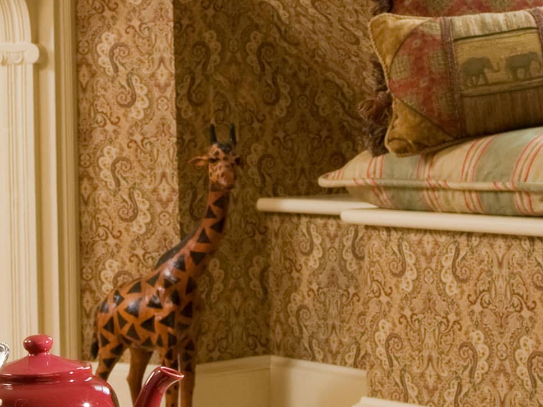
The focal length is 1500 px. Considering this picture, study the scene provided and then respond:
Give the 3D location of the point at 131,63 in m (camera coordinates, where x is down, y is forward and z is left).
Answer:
(-0.35, 3.73, 0.35)

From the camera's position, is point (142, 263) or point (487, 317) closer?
point (487, 317)

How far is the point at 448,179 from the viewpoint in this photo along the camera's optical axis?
10.2 feet

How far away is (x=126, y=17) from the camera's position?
12.2ft

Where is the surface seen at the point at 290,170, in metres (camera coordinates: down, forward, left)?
(-0.08, 3.90, -0.05)

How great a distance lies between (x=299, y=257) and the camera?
3.81m

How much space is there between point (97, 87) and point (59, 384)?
243 centimetres

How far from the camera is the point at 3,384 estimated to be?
1406 mm

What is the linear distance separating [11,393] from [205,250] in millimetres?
1975

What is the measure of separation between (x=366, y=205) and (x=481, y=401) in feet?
1.88

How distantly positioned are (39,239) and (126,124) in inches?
14.5

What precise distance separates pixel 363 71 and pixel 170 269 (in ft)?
2.47

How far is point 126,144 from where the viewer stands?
3.75 meters

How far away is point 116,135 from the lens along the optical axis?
376 centimetres

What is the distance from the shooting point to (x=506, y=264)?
304cm

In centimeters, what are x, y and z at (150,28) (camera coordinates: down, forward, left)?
(-43, 370, 30)

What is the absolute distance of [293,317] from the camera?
3.85m

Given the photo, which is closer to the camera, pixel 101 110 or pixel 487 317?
pixel 487 317

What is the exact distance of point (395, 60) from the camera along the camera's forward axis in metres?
3.16

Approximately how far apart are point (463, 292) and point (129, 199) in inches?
39.1
